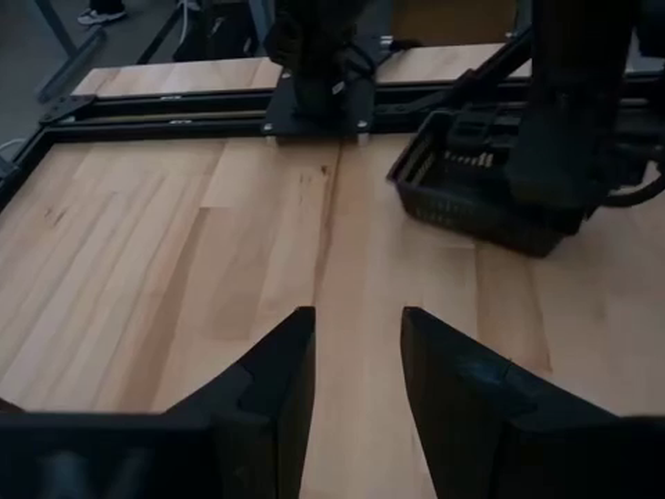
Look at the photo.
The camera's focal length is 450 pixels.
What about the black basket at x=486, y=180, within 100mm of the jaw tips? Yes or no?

no

